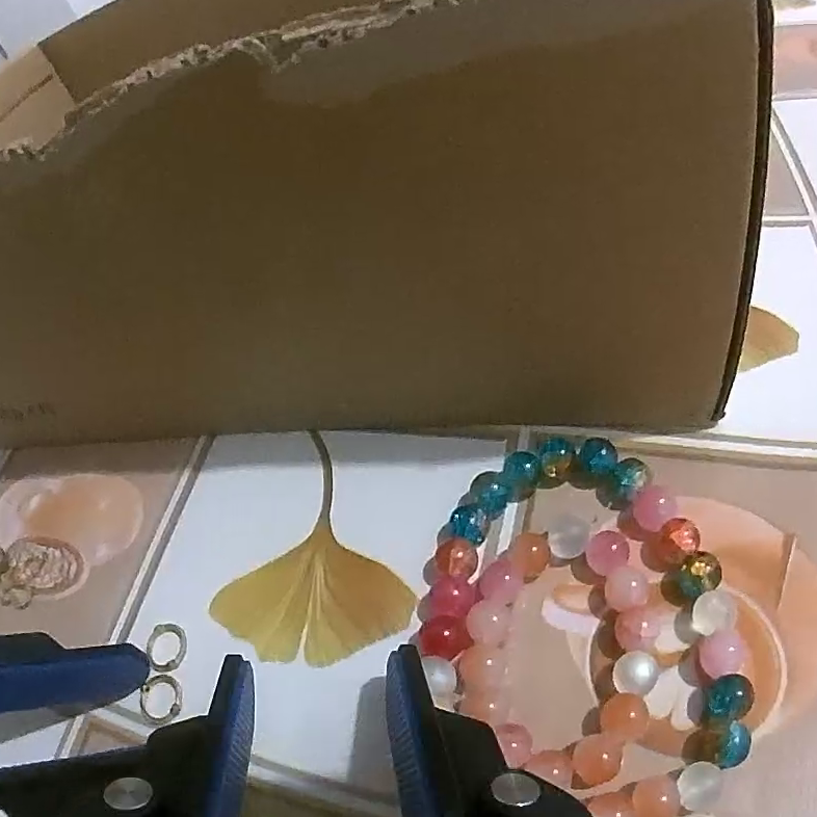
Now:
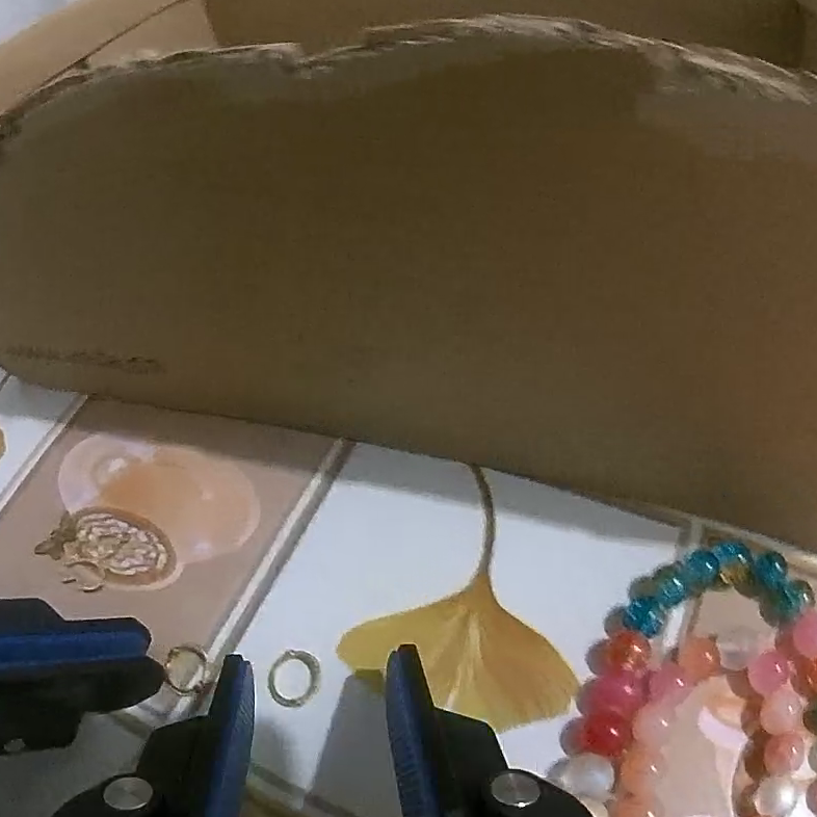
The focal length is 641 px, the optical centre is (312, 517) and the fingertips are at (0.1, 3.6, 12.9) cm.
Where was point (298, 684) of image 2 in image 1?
[170, 651]
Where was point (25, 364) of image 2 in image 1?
out of view
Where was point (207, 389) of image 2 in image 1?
[90, 421]
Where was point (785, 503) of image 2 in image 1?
[608, 392]
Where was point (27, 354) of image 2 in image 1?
out of view
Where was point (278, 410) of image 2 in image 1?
[152, 423]
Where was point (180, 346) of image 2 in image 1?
[66, 389]
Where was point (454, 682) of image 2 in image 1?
[306, 619]
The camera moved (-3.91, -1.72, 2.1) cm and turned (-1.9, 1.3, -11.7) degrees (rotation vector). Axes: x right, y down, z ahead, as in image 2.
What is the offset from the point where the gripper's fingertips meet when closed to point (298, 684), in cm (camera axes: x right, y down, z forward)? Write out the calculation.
Match in image 1: (170, 651)
Lens distortion: small
Without the rotation = (170, 651) rotated by (1.9, -1.3, 11.7) degrees = (133, 597)
Shift in x = 133 - 298 = -165 px
Pixels from centre = 133 - 312 = -179 px
Depth = (focal length * move right - pixels from centre * move ahead) / shift = (641 * (-3.91) - (-179) * 2.1) / (-165) = (-2506.31 - (-375.9)) / (-165) = -2130.41 / (-165) = 12.9 cm
Right of the camera = (x - centre x) * depth / focal length = (298 - 312) * 12.9 / 641 = -0.3 cm
Down from the camera = (y - centre y) * depth / focal length = (684 - 517) * 12.9 / 641 = 3.4 cm
Offset = (right, down, depth) - fingertips = (-0.3, 3.4, 12.9) - (0.1, 3.6, 12.9) = (-0.4, -0.2, 0.0) cm
Is that point where the fingertips would close? yes
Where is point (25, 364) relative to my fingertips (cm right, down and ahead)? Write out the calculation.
Match in image 1: out of view, so can't triangulate
Depth ≈ 20.6 cm
Right of the camera ≈ -10.2 cm
Down from the camera ≈ -5.4 cm
Offset = (right, down, depth) - fingertips = (-10.2, -5.4, 20.6) - (0.1, 3.6, 12.9) = (-10.3, -9.0, 7.7) cm
Is that point where the fingertips would close? no
